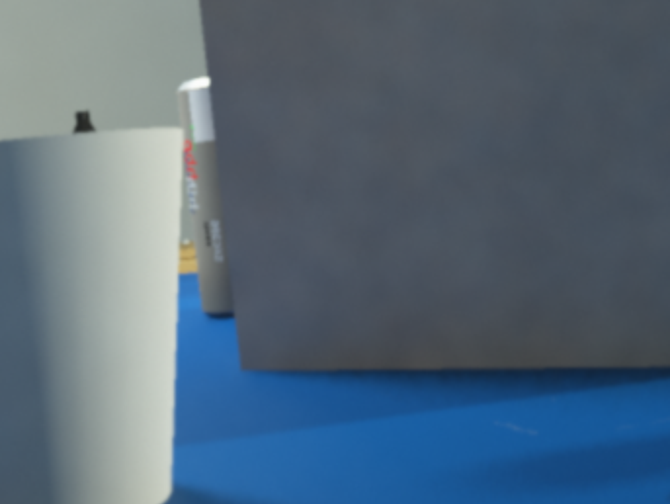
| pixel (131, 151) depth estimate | 27.7 centimetres |
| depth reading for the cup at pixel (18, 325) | 26.7 centimetres |
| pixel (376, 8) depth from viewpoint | 44.7 centimetres |
